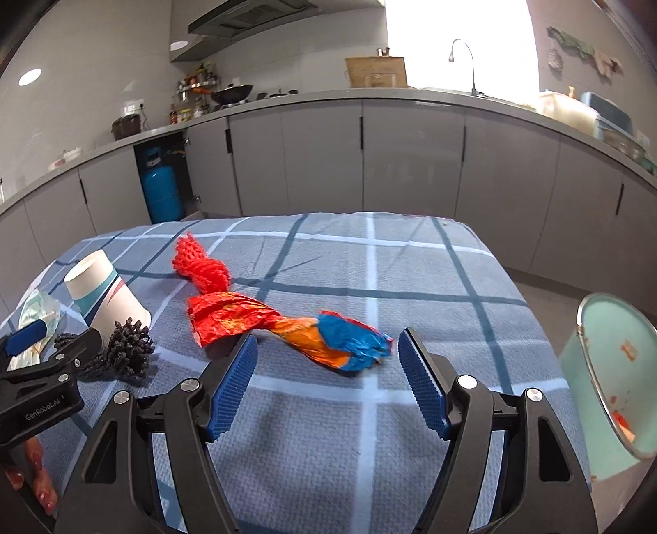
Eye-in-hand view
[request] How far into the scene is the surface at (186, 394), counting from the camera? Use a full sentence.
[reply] Along the camera's viewing axis, the surface at (186, 394) is 6.5 cm out.
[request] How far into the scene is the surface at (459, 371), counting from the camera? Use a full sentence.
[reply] Along the camera's viewing axis, the surface at (459, 371) is 15.9 cm out.
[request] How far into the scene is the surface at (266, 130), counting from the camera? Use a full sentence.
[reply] Along the camera's viewing axis, the surface at (266, 130) is 117.3 cm out.
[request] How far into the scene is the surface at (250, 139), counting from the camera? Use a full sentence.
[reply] Along the camera's viewing axis, the surface at (250, 139) is 124.6 cm out.
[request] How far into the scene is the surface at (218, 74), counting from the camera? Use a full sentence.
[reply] Along the camera's viewing axis, the surface at (218, 74) is 164.3 cm out.
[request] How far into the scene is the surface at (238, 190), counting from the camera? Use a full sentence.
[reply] Along the camera's viewing axis, the surface at (238, 190) is 148.8 cm out.
